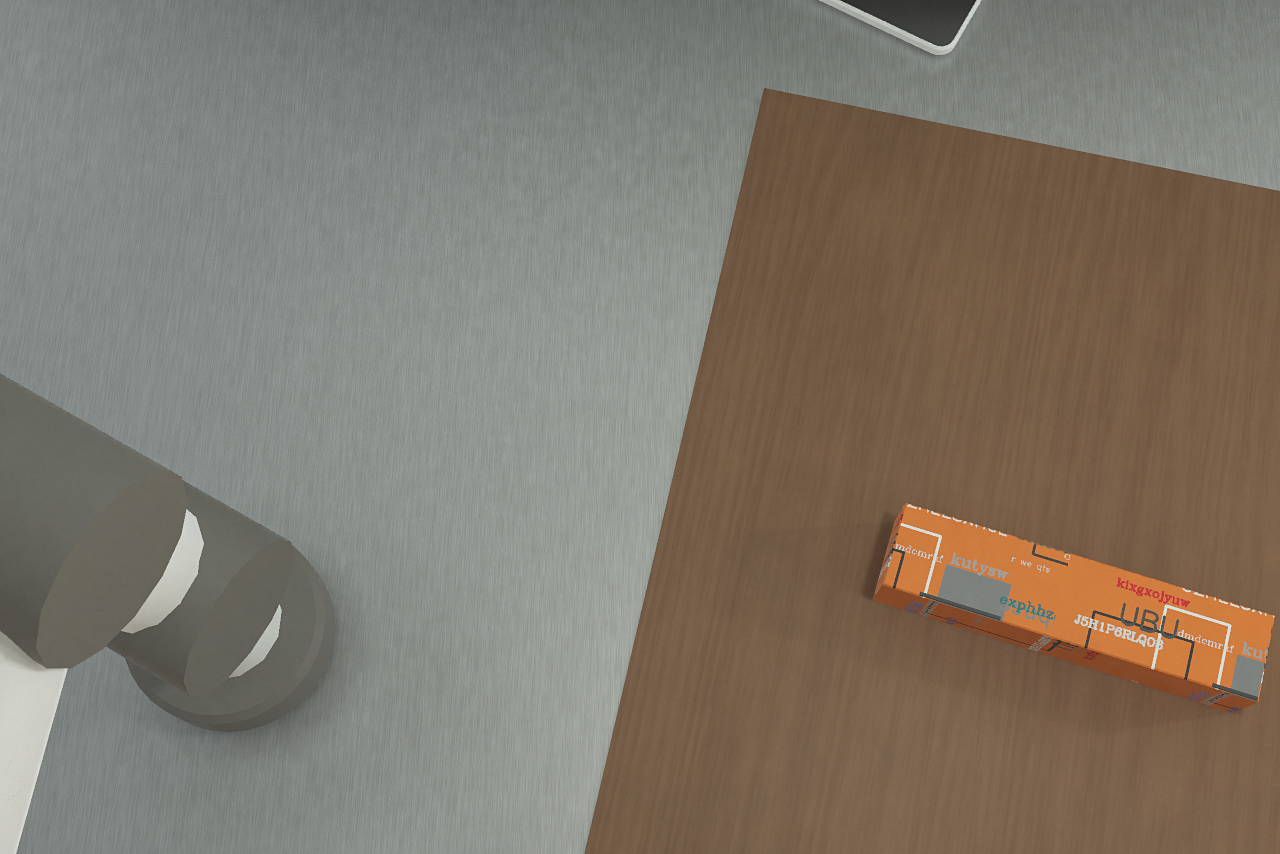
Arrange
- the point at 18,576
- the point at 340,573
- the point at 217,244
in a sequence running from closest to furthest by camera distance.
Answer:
the point at 18,576 → the point at 340,573 → the point at 217,244

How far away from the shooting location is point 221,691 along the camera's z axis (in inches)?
30.85

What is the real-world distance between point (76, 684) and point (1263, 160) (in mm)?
747

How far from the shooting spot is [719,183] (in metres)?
0.92

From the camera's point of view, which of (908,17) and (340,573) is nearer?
(340,573)

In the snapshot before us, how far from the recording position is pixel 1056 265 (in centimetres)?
89.9

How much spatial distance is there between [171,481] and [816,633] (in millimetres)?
391

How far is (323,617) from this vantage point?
0.80 m

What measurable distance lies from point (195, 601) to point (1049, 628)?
16.71 inches

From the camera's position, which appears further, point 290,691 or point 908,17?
point 908,17

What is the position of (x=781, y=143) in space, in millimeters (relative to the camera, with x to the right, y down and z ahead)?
(85, -171, 926)

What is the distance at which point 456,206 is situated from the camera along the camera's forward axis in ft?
3.00

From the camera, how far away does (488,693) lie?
0.82 m

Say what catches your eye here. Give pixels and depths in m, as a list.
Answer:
- box [1075,609]: 0.793 m

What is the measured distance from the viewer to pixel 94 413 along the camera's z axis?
2.857ft

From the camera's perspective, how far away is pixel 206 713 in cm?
78.0

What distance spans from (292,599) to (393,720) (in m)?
0.08

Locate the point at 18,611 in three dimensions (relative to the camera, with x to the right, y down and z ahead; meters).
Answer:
(-0.209, 0.062, 0.515)
